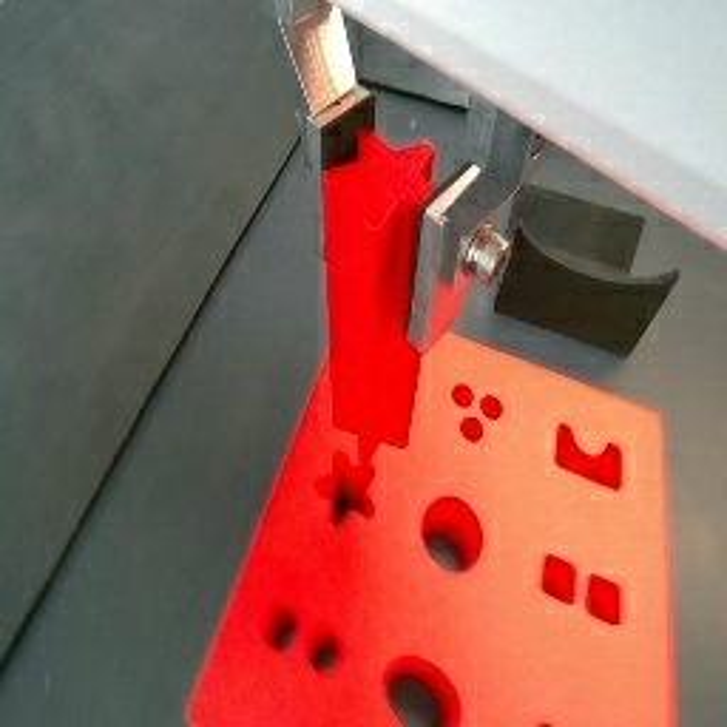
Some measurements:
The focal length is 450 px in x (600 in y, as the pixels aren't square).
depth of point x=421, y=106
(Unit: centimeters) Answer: I'd estimate 55.8 cm.
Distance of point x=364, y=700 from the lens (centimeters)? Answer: 22.3 cm, roughly.
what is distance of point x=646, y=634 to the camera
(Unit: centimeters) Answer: Approximately 23.9 cm.
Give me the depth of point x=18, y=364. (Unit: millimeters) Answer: 284 mm or so.
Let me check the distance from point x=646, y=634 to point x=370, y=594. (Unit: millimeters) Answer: About 150 mm.
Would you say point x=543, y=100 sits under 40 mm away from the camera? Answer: No.
